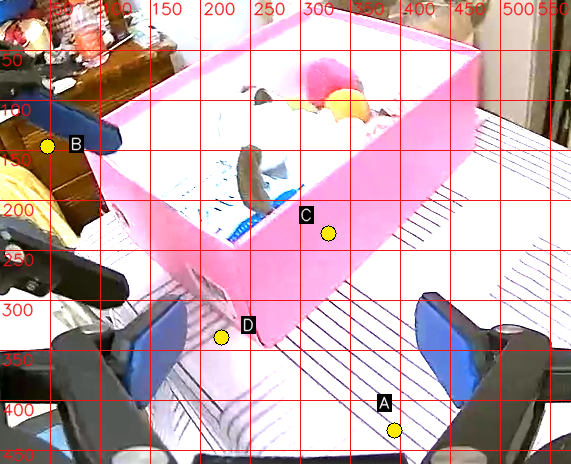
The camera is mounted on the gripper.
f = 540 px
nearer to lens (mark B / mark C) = mark C
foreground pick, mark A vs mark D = mark A
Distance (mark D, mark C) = 0.108 m
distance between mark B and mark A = 1.006 m
